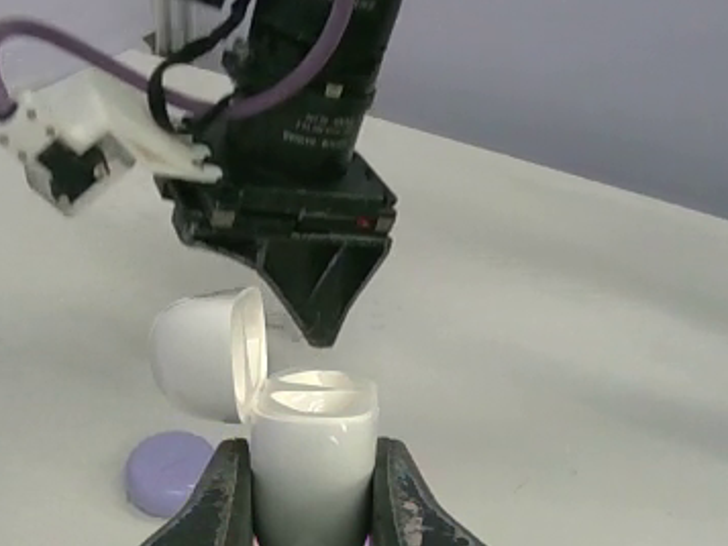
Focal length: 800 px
the surface at (474,487) behind the surface at (188,145) (depth) ... 91 millimetres
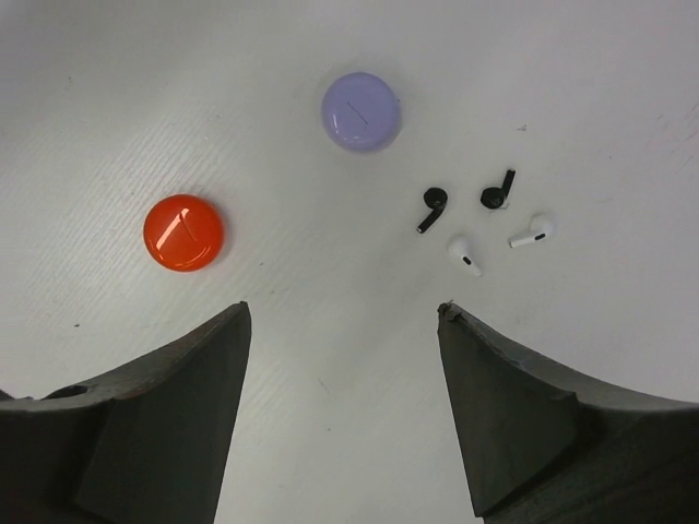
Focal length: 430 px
the surface at (389,215) behind the surface at (213,445) (depth) ... 187 millimetres
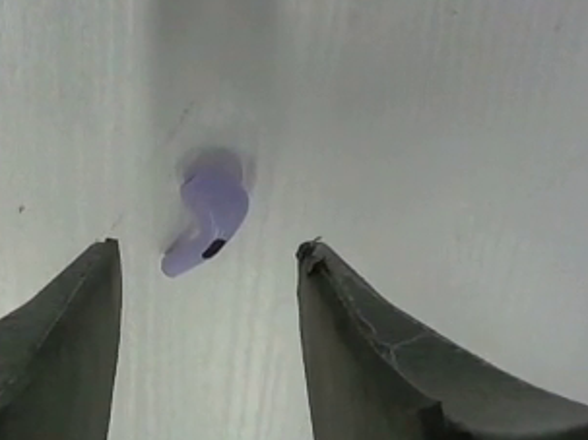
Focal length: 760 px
the surface at (491,289) behind the surface at (565,31) (depth) ... 45 millimetres
